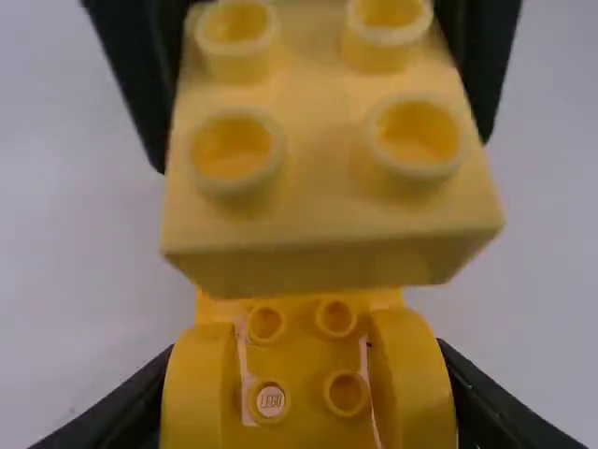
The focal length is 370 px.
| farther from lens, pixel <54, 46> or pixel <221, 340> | Pixel <54, 46> |
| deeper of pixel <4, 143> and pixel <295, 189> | Pixel <4, 143> |
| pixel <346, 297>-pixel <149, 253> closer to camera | Pixel <346, 297> |
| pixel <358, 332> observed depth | 8.5 cm |
